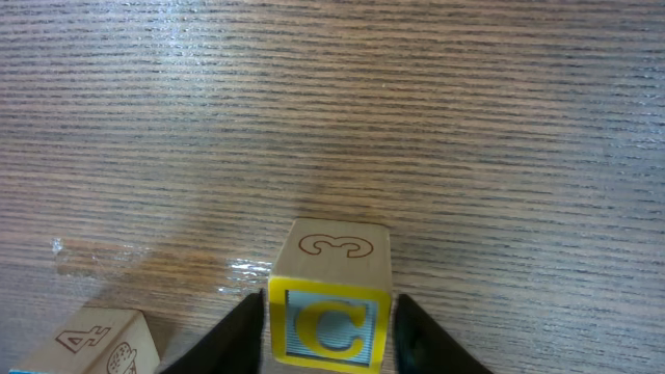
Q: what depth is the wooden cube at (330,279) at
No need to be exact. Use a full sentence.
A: In camera coordinates, the wooden cube at (330,279) has a depth of 0.08 m.
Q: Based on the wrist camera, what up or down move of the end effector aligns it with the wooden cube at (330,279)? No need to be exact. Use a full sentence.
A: Aligning the fingers with the wooden cube at (330,279), as seen in the wrist camera, takes a vertical move of 0.02 m up.
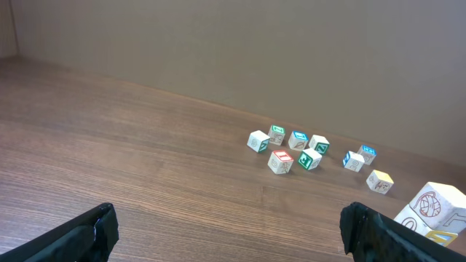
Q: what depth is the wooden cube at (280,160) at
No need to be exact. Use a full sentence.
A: In camera coordinates, the wooden cube at (280,160) has a depth of 0.41 m.
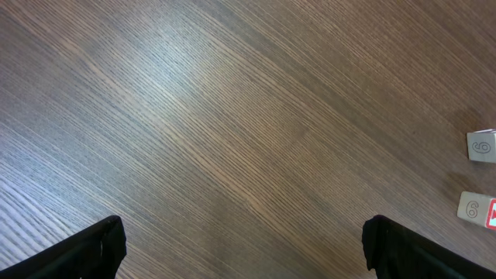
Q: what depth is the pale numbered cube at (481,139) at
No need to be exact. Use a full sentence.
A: In camera coordinates, the pale numbered cube at (481,139) has a depth of 0.25 m.
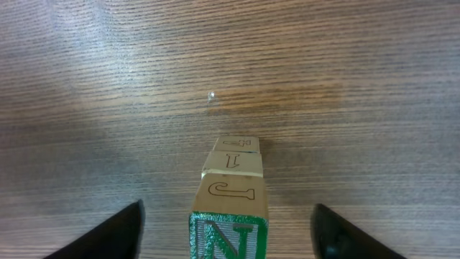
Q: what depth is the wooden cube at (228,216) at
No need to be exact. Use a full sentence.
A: In camera coordinates, the wooden cube at (228,216) has a depth of 0.08 m.
